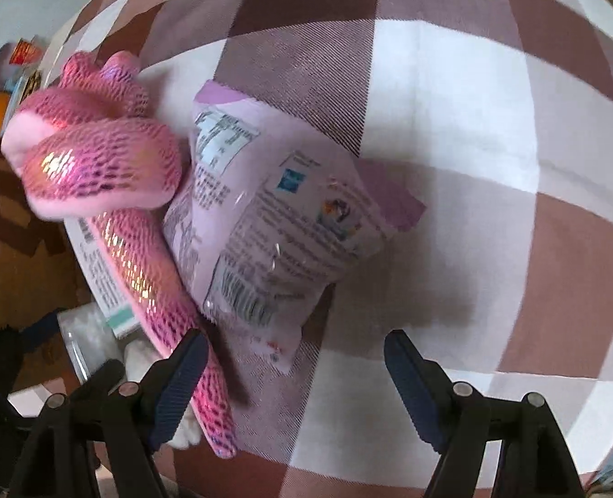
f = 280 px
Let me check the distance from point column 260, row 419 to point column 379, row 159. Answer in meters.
0.163
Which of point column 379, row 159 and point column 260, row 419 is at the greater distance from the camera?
point column 260, row 419
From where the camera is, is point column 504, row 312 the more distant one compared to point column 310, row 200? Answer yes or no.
yes
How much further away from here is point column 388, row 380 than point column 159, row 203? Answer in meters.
0.020
